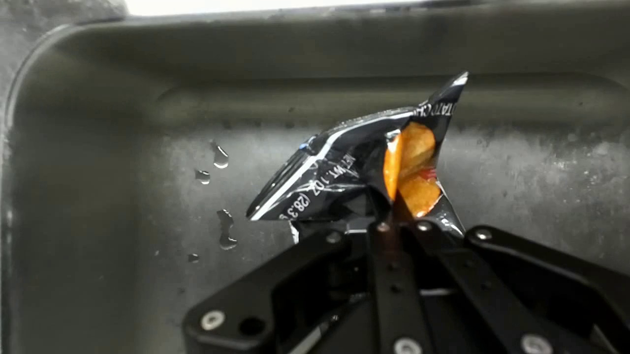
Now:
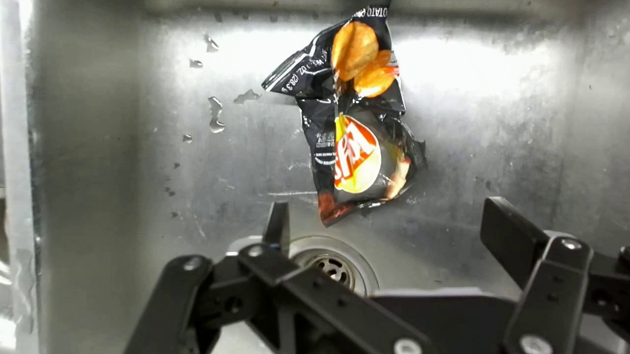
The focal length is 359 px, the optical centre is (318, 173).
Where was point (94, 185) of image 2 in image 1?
[85, 337]
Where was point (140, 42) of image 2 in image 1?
[139, 157]
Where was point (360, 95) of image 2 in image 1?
hidden
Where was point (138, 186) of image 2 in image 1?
[136, 319]
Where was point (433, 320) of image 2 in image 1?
on the gripper
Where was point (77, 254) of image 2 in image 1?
out of view
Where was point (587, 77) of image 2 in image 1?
out of view
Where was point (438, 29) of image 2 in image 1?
[478, 132]
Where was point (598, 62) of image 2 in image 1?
out of view
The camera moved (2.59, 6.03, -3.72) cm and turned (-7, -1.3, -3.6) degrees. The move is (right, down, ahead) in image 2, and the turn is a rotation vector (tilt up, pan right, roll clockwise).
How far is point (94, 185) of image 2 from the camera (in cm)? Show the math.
Match in image 1: (85, 337)
Lens distortion: small
Without the rotation = (85, 337) rotated by (7, 1.3, 3.6) degrees = (98, 271)
Parallax in y = 271 - 185 = 86 px
Pixels from centre = 271 - 173 = 98 px
Depth = (focal length * move down - pixels from centre * move ahead) / parallax = (359 * 6.03 - 98 * (-3.72)) / 86 = (2164.77 - (-364.56)) / 86 = 2529.33 / 86 = 29.4 cm
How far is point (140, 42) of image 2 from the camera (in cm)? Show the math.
Match in image 1: (139, 157)
Lens distortion: small
Without the rotation = (139, 157) rotated by (7, 1.3, 3.6) degrees = (149, 102)
Parallax in y = 102 - 42 = 60 px
Pixels from centre = 102 - 173 = -71 px
Depth = (focal length * move down - pixels from centre * move ahead) / parallax = (359 * 6.03 - (-71) * (-3.72)) / 60 = (2164.77 - 264.12) / 60 = 1900.65 / 60 = 31.7 cm
